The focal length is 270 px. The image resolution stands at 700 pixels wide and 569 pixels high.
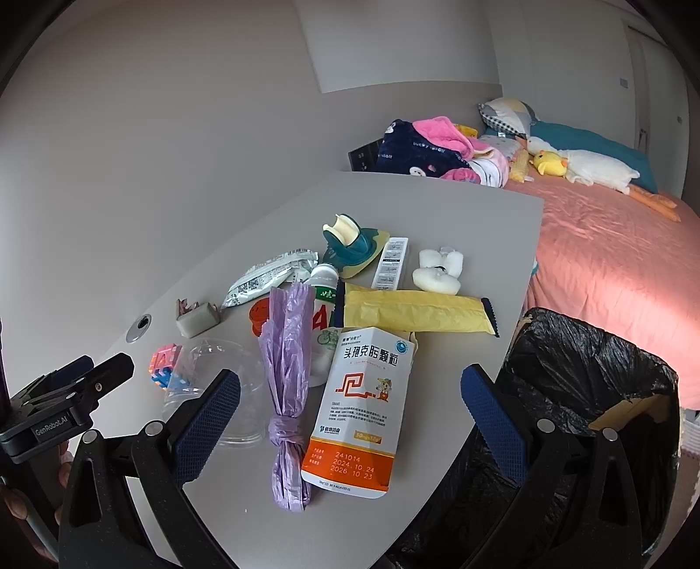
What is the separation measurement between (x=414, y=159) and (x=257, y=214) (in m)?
0.415

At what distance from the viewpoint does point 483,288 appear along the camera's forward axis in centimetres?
26.3

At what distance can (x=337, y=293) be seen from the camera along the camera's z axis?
219 millimetres

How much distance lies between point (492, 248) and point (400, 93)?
2.480 feet

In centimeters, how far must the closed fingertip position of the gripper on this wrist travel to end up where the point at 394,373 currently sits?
6.5

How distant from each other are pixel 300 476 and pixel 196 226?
44.7 centimetres

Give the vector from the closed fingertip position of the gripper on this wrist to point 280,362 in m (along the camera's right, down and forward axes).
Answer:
(-0.051, 0.011, 0.054)

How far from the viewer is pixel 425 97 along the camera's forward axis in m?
0.839

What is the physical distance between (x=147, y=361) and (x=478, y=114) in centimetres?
204.3

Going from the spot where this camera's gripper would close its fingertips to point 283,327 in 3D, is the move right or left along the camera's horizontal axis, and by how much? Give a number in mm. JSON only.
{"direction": "left", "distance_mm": 50}

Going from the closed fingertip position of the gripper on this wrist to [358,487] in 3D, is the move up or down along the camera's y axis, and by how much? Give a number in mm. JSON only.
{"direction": "down", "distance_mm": 81}

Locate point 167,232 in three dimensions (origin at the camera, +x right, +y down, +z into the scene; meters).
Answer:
(-0.321, -0.109, 0.383)

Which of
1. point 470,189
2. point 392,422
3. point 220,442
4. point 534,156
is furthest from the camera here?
point 534,156

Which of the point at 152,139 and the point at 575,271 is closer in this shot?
the point at 152,139

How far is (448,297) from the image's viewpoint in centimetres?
22.1

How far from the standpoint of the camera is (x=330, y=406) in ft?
0.583

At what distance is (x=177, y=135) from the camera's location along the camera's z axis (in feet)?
1.079

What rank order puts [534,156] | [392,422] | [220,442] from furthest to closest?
[534,156], [220,442], [392,422]

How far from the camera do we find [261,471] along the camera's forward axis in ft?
0.567

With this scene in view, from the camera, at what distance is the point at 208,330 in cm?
30.6

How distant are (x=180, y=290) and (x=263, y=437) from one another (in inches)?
12.79

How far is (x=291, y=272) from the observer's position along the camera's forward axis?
1.024 ft

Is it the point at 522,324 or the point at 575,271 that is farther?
the point at 575,271

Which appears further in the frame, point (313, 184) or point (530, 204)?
point (313, 184)

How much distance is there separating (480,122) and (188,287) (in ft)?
6.395

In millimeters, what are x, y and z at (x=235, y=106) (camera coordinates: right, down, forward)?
(-220, -359, 384)

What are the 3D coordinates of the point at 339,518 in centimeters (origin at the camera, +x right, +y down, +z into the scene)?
(-0.8, 15.5, 13.9)
